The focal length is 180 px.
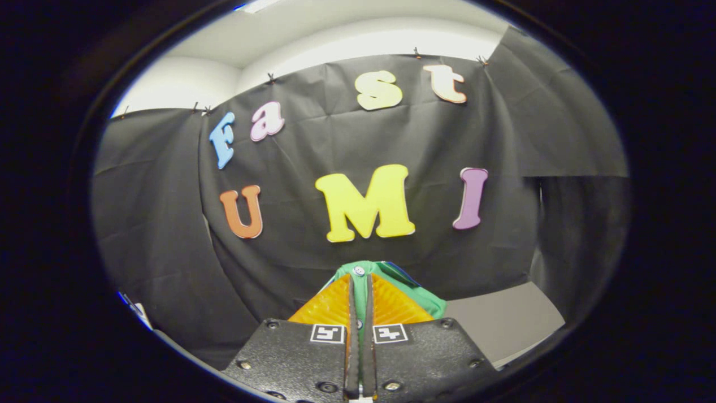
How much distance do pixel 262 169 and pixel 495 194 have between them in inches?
41.25

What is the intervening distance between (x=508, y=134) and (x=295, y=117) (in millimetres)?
961

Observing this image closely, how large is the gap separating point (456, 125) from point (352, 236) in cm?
68.2

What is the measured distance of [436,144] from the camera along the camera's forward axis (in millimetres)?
625

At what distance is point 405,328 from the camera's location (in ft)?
0.21

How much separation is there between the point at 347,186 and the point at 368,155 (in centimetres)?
16.1

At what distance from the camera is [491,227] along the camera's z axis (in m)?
0.65

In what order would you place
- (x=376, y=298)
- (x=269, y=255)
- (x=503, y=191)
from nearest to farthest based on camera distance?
(x=376, y=298), (x=503, y=191), (x=269, y=255)

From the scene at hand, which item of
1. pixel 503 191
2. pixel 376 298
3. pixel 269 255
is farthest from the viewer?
pixel 269 255

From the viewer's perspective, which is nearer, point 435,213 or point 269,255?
point 435,213

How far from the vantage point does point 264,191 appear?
757 mm

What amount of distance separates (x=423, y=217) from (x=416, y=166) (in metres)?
0.23

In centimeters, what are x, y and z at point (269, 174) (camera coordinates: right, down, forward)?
(-40.0, -14.0, 74.4)

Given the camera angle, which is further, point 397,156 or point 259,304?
point 259,304

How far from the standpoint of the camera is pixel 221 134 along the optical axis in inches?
29.78

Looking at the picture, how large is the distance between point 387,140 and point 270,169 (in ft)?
1.71

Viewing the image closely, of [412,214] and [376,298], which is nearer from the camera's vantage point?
[376,298]

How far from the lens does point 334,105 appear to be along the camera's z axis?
2.197 feet

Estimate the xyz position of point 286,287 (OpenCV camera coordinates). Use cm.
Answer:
(-39.7, 54.0, 83.3)

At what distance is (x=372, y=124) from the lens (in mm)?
658

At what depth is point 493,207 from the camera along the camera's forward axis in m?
0.63

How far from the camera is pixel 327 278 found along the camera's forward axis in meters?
0.78

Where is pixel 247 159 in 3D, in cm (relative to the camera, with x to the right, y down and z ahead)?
(-54.0, -23.7, 74.9)
